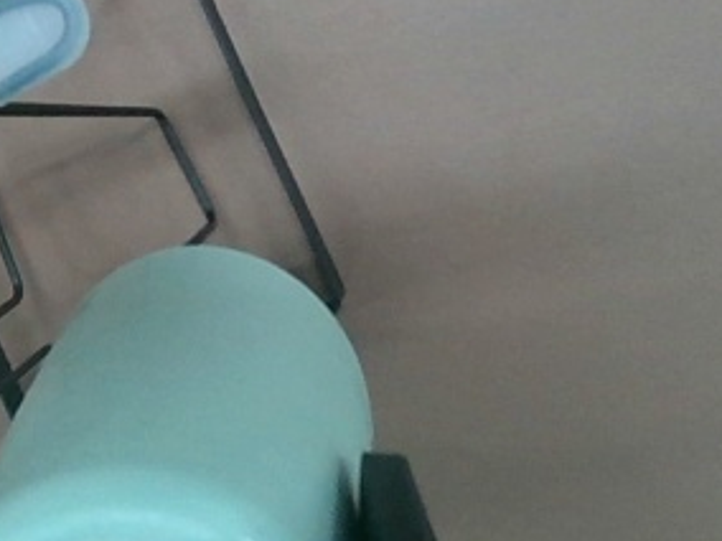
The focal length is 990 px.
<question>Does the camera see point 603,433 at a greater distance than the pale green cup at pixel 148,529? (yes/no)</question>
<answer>yes</answer>
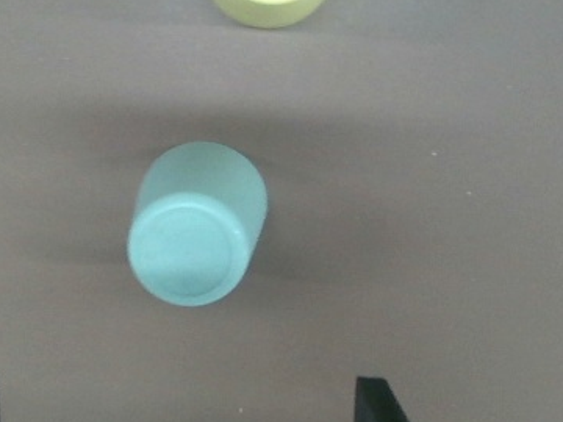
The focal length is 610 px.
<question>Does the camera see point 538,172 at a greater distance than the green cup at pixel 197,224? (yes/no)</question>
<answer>yes</answer>
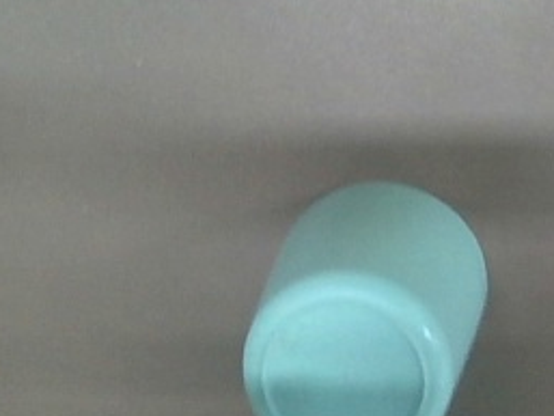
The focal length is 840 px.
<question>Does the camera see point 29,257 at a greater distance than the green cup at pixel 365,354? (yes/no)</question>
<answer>yes</answer>
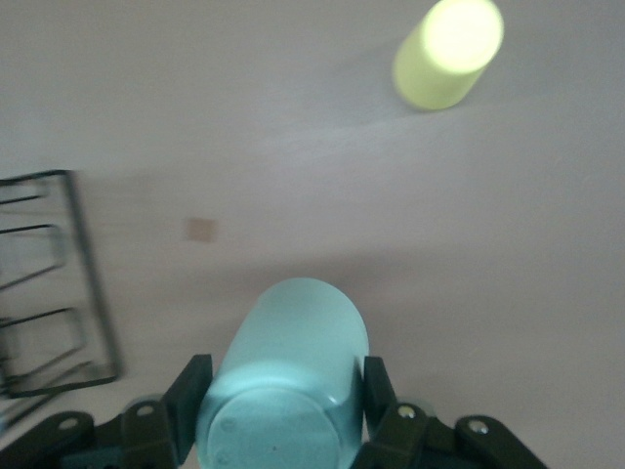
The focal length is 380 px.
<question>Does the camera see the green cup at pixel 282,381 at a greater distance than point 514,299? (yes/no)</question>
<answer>no</answer>
